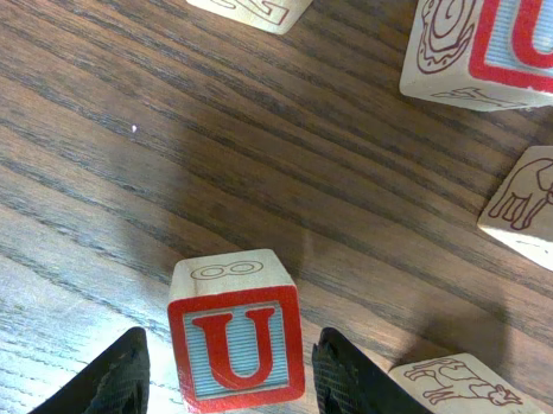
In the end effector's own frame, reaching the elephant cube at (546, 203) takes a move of 9 cm right, 3 cm up and 2 cm forward.
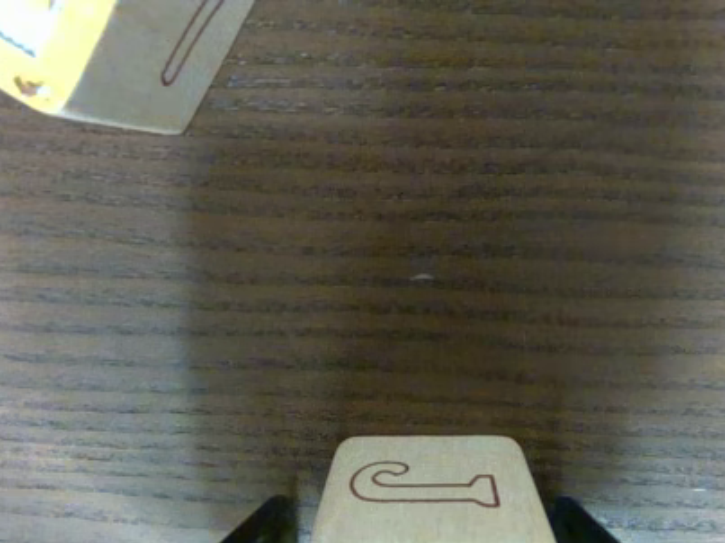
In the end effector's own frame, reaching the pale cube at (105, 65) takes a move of 3 cm left, 7 cm up and 1 cm back.
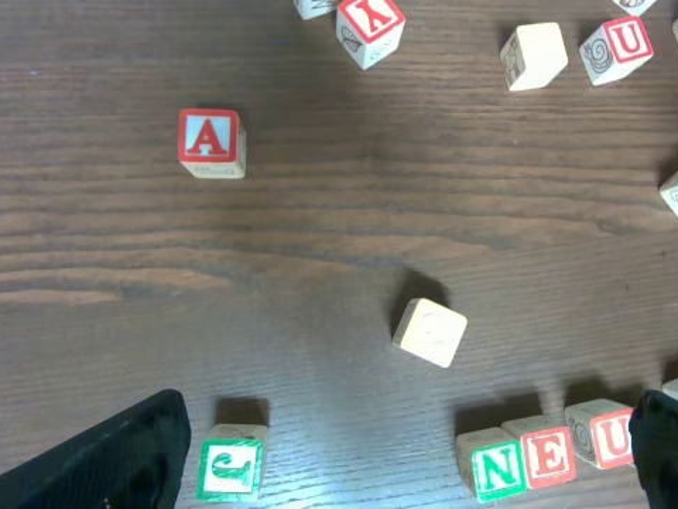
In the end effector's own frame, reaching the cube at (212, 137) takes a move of 10 cm left, 2 cm up and 17 cm forward.
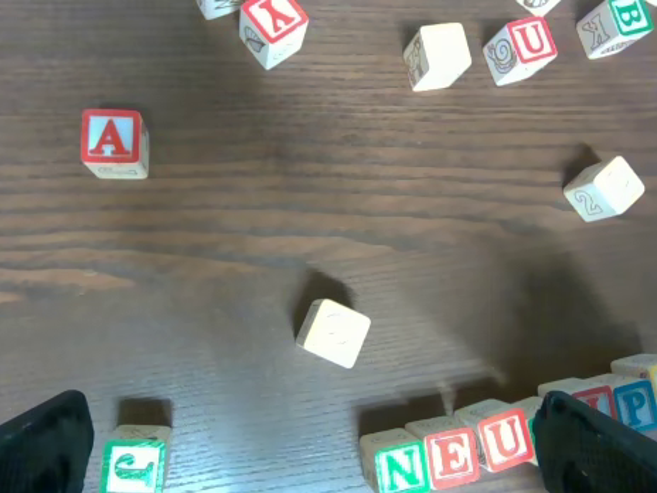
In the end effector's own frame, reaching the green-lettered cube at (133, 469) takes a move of 9 cm left, 13 cm down and 9 cm forward.
